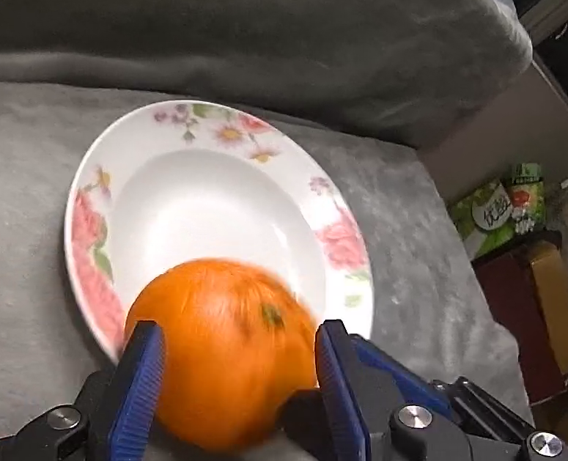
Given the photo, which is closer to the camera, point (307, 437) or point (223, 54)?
point (307, 437)

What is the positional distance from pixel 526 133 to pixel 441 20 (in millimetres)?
416

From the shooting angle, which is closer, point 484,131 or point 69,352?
point 69,352

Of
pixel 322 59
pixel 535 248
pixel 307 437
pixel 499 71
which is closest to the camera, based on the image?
pixel 307 437

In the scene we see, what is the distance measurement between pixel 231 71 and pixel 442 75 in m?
0.215

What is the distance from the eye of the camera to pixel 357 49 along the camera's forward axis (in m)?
0.328

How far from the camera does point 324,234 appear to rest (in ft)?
0.940

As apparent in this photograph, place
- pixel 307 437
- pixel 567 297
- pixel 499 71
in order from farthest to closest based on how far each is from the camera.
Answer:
pixel 567 297
pixel 499 71
pixel 307 437

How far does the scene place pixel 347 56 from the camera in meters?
0.333

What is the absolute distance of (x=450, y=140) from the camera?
58.7 cm

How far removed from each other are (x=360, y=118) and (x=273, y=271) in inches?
8.65

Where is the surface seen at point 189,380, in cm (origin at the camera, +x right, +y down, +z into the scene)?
(-2.6, 4.2, 11.8)

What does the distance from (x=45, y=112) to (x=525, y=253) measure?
2.754 feet

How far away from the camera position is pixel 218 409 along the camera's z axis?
118 mm

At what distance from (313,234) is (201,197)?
7.6 centimetres

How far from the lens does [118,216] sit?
20.1 cm

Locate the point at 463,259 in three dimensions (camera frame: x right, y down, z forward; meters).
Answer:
(0.192, 0.032, 0.455)

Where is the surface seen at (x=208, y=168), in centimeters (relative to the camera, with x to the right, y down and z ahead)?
(-4.4, -3.6, 25.9)

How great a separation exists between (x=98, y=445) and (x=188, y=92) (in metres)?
0.276

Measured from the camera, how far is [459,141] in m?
0.605

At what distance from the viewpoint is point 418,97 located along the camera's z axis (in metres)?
0.419

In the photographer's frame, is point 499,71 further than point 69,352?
Yes

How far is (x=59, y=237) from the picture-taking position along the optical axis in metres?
0.192
